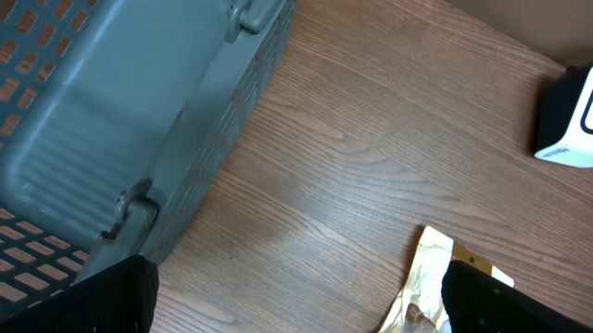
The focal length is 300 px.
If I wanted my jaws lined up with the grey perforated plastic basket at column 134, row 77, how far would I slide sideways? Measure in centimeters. 21.3 left
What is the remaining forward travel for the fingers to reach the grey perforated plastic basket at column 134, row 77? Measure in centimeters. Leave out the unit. 33.3
